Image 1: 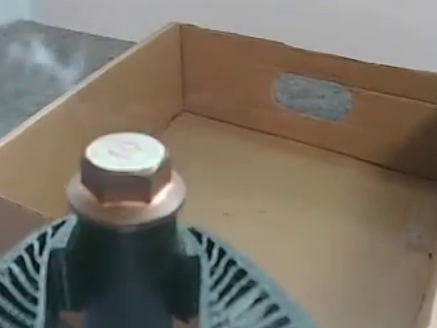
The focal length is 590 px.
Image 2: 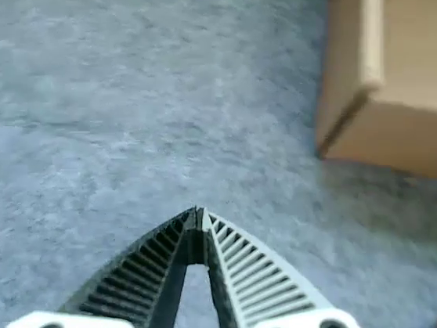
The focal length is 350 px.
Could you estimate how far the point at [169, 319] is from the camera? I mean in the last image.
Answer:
9.8 centimeters.
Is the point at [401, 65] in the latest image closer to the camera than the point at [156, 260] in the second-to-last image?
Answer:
No.
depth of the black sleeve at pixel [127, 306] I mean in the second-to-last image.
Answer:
11.3 centimeters.
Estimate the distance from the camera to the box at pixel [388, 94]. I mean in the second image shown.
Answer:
13.3 centimeters.
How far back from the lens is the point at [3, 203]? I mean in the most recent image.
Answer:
18.0 centimeters.
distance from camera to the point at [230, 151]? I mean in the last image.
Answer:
19.3 centimeters.
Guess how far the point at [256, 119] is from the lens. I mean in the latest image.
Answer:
20.0 centimeters.
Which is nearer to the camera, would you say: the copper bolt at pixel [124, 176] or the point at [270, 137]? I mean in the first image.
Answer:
The copper bolt at pixel [124, 176].
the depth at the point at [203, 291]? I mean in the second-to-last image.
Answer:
10.4 centimeters.
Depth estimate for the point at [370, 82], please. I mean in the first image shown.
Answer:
34.8 centimeters.
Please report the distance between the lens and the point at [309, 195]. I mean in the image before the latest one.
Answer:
34.1 centimeters.
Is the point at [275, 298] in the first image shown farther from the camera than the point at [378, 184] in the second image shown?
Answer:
No.
